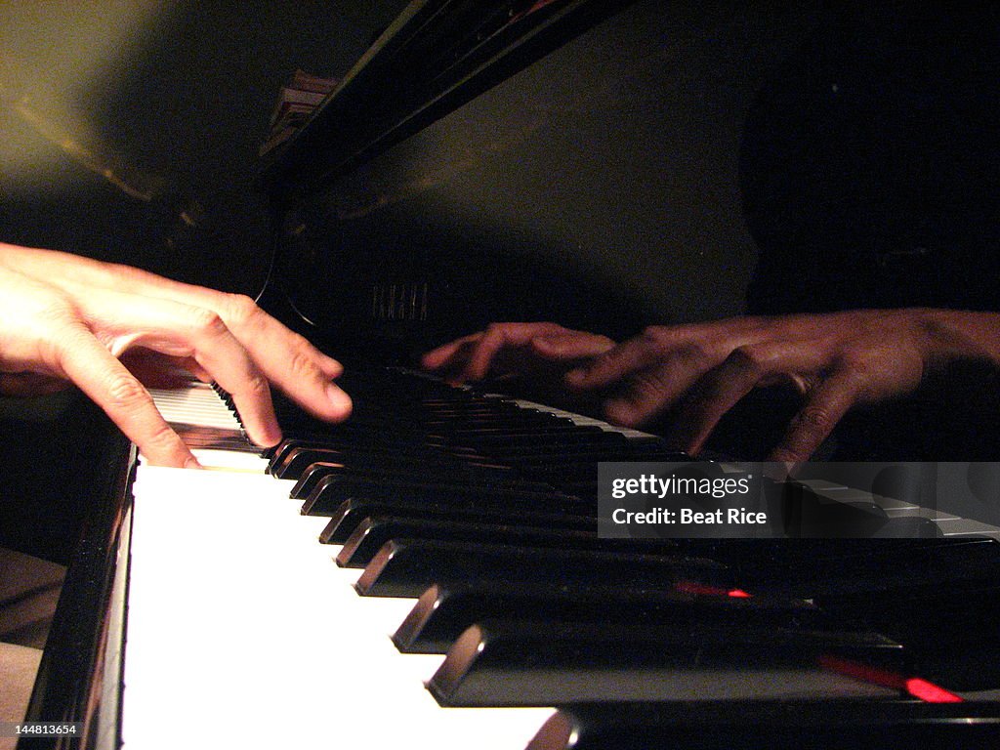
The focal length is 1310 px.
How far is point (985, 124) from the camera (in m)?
0.27
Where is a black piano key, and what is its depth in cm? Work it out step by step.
Pixel: (651, 664)
Edge pixels: (435, 672), (903, 660)
Size in pixels = sqrt((903 - 435)^2 + (672 - 660)^2) = 468 px
Actual size ≈ 9.0 cm
Distance from the camera = focal length * actual size / size in pixels = 1310 * 9.0 / 468 = 25.2 cm
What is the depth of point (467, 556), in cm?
28.4
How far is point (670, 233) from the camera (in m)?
0.36
